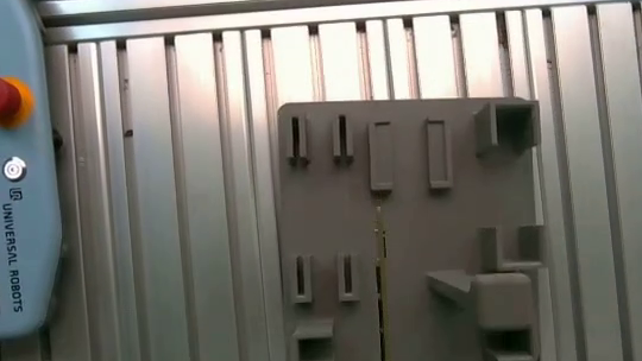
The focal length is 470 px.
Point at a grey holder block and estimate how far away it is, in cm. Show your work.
Pixel: (516, 249)
Opposite edges: (481, 250), (543, 248)
Size in pixels = sqrt((543 - 481)^2 + (250 - 248)^2) = 62 px
True size ≈ 4.6 cm
Depth = focal length * true size / size in pixels = 470 * 4.6 / 62 = 34.9 cm
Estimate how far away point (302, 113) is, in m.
0.380
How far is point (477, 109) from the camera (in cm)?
38.6
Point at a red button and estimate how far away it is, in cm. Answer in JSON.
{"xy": [0, 97], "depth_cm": 32.3}
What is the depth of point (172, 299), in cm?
38.1
